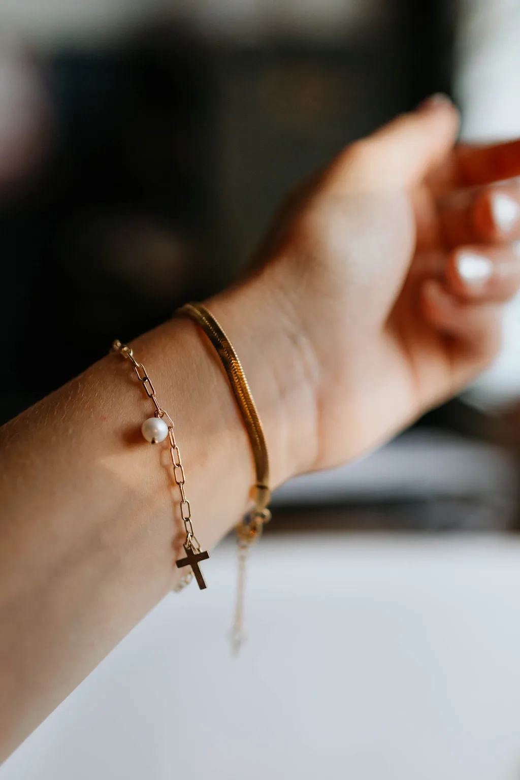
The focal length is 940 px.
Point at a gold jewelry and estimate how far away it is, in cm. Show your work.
Location: (257, 448)
Opposite edges: (201, 305), (238, 649)
Apparent span = sqrt((238 - 201)^2 + (649 - 305)^2) = 346 px
True span: about 9.3 cm
Depth = focal length * true span / apparent span = 940 * 9.3 / 346 = 25.3 cm
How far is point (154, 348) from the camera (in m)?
0.249
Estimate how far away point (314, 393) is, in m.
0.276
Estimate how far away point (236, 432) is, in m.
0.249
